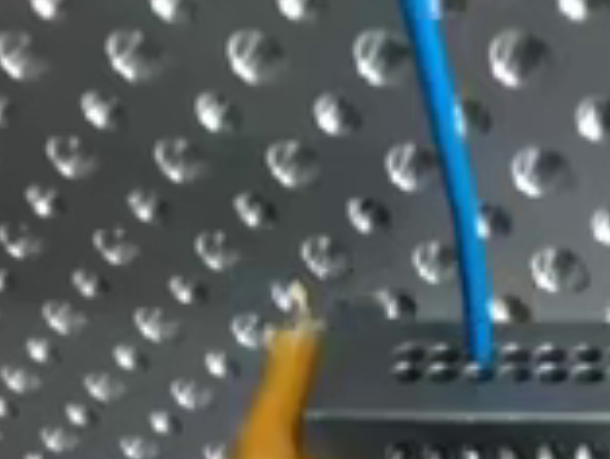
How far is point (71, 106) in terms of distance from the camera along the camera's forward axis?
0.196 m

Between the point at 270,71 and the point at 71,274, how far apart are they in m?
0.071

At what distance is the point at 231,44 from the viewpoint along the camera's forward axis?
0.174 m

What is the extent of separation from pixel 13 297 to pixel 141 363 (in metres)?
0.027

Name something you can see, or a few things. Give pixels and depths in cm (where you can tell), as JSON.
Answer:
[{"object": "black connector", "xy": [518, 363], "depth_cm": 11.9}, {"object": "blue cable", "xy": [421, 1]}]

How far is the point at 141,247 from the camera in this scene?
0.214m

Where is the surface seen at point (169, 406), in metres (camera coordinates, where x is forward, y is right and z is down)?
(0.248, -0.027, 0.036)

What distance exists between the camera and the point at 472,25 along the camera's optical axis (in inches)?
6.15

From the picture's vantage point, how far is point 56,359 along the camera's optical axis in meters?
0.250

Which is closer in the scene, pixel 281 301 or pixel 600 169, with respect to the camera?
pixel 600 169

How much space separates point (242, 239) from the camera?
20.3cm

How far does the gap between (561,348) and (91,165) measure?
4.26 inches

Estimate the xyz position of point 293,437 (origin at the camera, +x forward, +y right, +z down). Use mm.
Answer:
(117, -1, 20)

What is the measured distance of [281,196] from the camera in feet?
0.633

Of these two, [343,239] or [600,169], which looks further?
[343,239]

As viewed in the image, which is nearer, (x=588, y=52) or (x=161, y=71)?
(x=588, y=52)

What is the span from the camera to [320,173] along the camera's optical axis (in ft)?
0.611

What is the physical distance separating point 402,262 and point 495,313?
0.060ft
